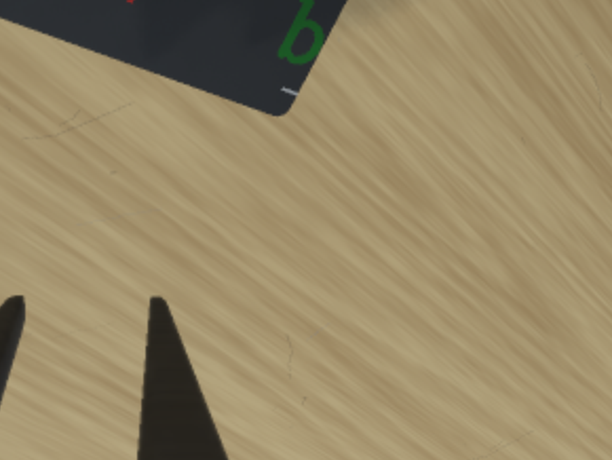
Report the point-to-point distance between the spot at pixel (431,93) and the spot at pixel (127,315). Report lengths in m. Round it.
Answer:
0.09
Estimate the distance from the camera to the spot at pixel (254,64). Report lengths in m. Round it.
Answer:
0.22
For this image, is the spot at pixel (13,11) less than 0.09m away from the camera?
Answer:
no
